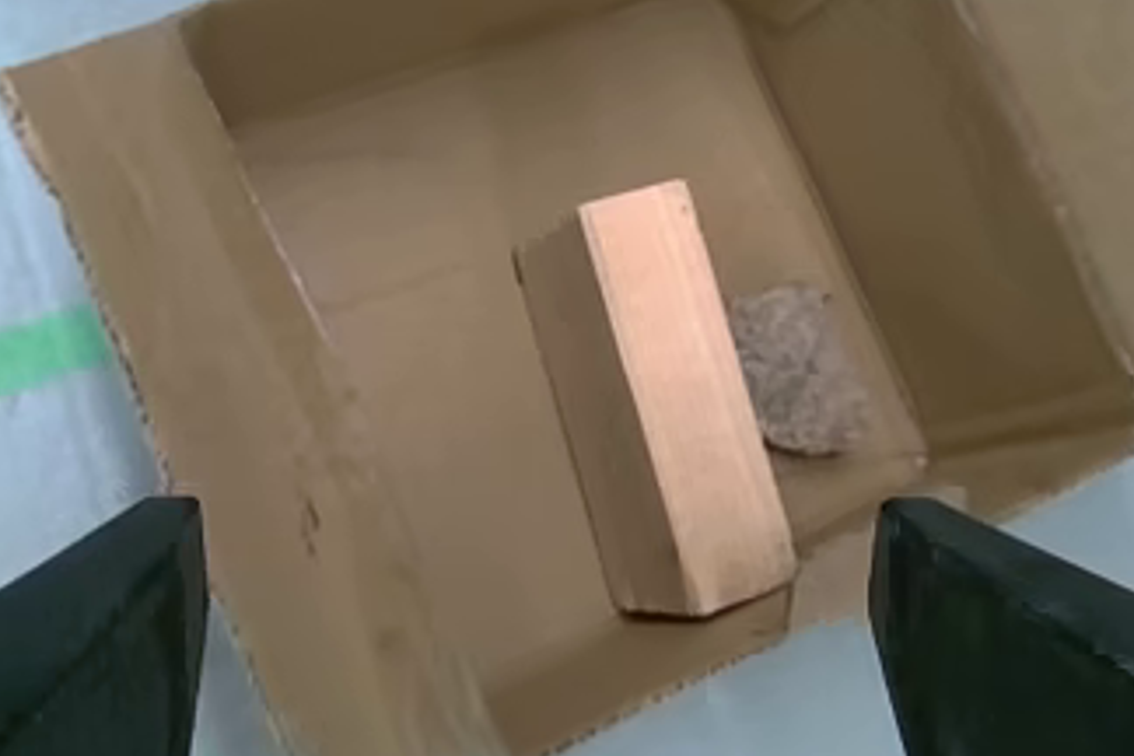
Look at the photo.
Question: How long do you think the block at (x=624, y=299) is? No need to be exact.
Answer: 0.12m

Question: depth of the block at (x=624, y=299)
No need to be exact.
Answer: 0.40m

